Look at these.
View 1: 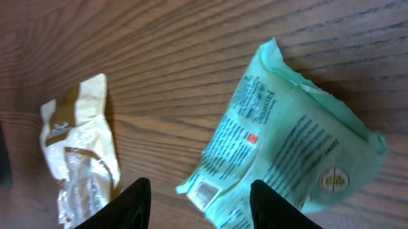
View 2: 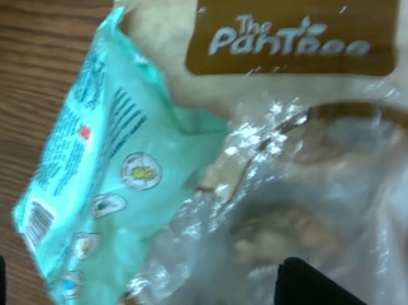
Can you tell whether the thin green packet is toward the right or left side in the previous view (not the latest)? right
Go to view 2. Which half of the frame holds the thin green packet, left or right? left
